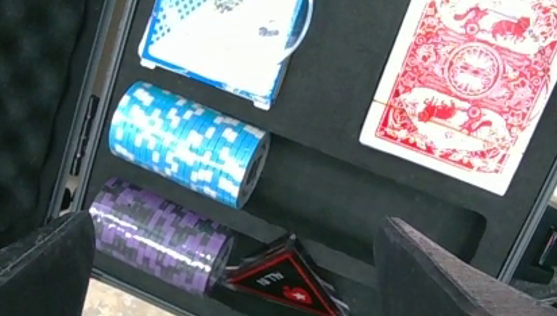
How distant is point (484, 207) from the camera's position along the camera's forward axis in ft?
0.843

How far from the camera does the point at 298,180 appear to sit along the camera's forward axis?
295mm

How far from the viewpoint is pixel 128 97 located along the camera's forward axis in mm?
268

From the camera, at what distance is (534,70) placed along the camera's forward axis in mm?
231

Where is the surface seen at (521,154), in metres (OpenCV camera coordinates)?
(0.100, -0.002, 0.244)

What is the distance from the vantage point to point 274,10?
0.798 feet

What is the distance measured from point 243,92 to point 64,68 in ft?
0.320

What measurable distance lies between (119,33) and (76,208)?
9.4cm

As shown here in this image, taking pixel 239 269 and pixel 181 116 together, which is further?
pixel 239 269

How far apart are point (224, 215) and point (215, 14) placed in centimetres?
9.6

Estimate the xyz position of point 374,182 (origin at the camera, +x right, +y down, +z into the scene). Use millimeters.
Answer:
(46, 12, 287)

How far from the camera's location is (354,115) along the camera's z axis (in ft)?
0.851

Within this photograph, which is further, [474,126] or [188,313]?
[188,313]

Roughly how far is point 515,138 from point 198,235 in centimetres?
14.7

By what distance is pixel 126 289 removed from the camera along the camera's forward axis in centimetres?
30.4

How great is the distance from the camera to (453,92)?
9.43 inches

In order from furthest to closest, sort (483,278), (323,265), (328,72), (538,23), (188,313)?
(188,313)
(323,265)
(328,72)
(538,23)
(483,278)

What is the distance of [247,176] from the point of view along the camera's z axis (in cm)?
26.5

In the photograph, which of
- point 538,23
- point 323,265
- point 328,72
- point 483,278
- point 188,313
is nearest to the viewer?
point 483,278

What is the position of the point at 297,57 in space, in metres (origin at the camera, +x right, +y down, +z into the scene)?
(0.008, -0.045, 0.259)

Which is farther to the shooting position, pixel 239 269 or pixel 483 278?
pixel 239 269

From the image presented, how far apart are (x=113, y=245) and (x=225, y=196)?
0.064 metres

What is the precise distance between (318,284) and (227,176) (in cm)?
7.1
